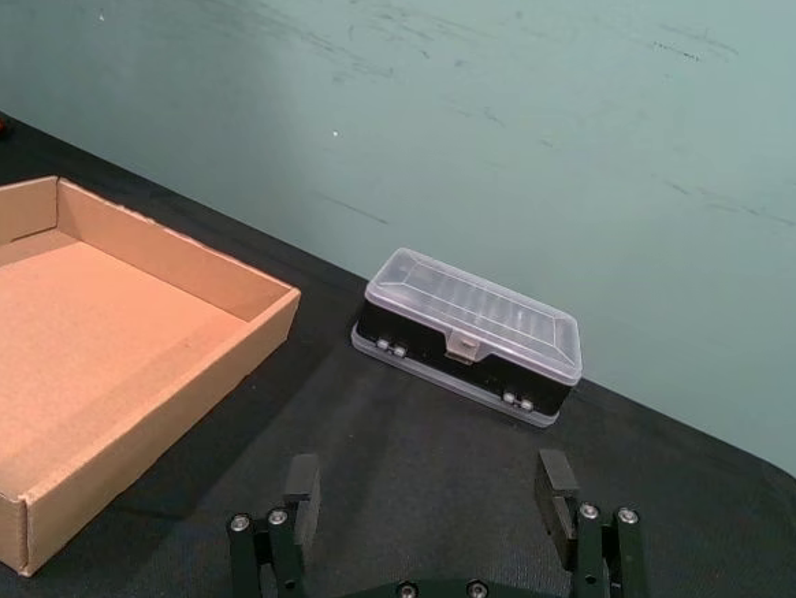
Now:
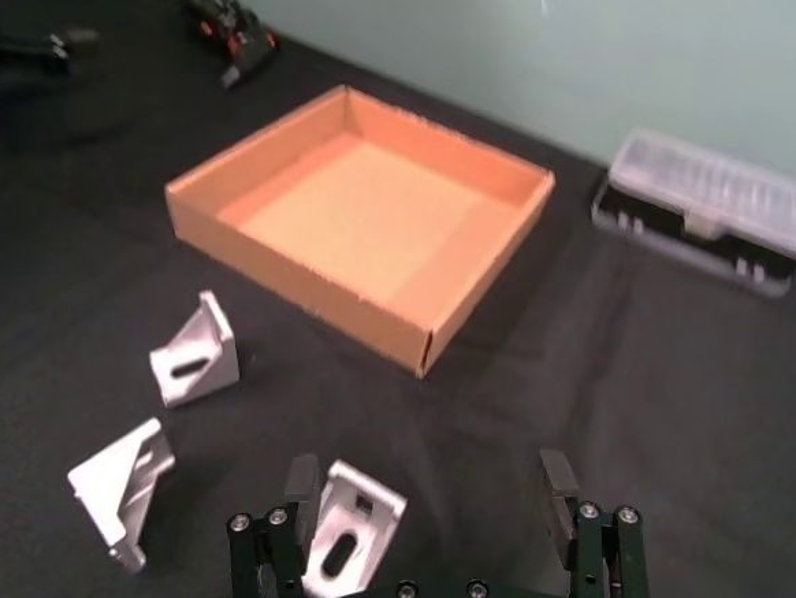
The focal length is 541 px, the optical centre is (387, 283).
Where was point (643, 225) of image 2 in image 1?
[406, 349]
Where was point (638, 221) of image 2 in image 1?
[400, 344]
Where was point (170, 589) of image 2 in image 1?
out of view
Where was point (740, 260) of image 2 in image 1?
[507, 389]
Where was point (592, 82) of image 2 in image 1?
[384, 212]
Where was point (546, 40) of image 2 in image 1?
[338, 168]
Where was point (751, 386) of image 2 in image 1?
[520, 545]
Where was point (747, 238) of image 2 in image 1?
[509, 359]
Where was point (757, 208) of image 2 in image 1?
[521, 331]
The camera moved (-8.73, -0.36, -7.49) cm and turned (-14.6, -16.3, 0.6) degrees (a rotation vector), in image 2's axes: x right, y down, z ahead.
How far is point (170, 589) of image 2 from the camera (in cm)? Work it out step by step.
In image 1: out of view, so can't triangulate
Depth ≈ 22.5 cm
